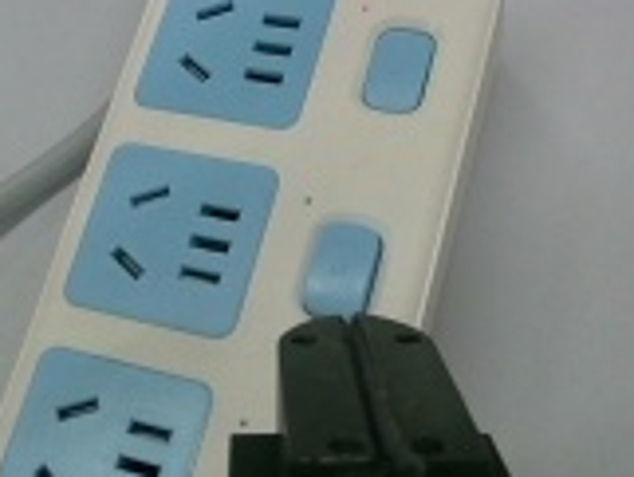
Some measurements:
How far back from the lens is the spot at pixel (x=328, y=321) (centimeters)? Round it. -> around 13 centimeters
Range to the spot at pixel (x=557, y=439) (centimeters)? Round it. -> around 16 centimeters
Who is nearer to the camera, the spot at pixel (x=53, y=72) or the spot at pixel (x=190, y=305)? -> the spot at pixel (x=190, y=305)
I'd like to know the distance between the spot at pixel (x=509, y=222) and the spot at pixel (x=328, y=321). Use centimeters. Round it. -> around 7 centimeters
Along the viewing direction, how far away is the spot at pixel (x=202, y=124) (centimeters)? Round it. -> around 17 centimeters
